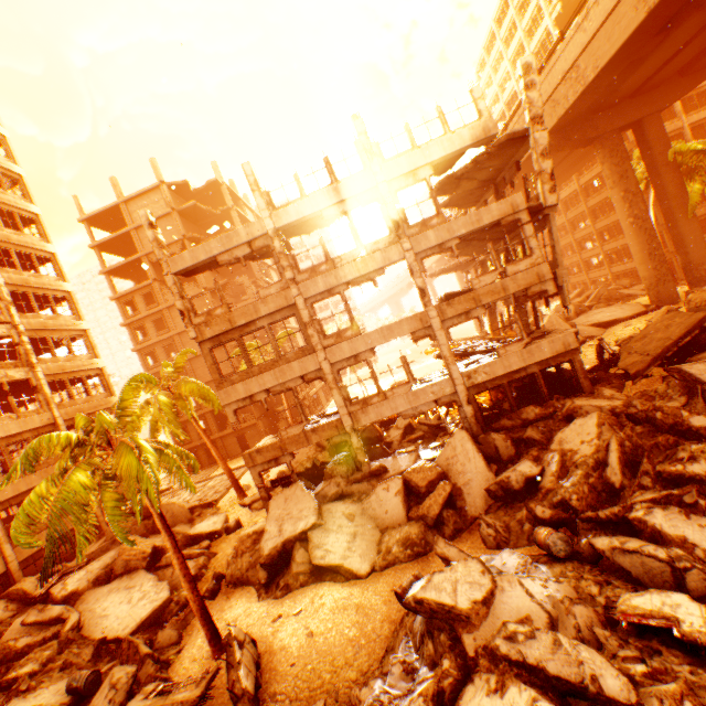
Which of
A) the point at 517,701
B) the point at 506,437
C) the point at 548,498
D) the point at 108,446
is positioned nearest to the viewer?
the point at 517,701

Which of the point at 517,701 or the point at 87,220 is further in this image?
the point at 87,220

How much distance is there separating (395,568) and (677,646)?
694 cm

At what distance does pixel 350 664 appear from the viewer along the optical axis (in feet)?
27.3

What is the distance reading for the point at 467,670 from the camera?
633cm

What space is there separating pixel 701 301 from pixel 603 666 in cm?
1768

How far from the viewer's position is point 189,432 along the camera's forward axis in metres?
40.1

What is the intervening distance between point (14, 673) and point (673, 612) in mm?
17179

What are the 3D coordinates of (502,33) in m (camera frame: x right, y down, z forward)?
(20.85, -44.56, 49.25)

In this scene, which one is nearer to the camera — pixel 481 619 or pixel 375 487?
pixel 481 619

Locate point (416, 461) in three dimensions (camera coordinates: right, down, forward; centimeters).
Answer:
(276, 473, 1536)

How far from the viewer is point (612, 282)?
4638 centimetres

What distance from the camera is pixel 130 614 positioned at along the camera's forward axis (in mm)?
13383

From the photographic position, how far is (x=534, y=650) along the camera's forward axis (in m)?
5.20

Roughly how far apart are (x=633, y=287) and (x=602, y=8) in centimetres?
2712

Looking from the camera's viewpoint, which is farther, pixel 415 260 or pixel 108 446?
pixel 415 260

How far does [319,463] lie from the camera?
19.5 m

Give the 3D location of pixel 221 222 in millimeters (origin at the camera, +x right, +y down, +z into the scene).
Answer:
(-16875, -16733, 45188)

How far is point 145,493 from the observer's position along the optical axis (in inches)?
411

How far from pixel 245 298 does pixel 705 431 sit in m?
37.0

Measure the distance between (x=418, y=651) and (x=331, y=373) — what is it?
9.70m

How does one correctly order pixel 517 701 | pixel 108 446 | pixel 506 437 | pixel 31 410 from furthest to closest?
pixel 31 410, pixel 506 437, pixel 108 446, pixel 517 701

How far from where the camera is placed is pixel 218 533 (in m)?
17.9
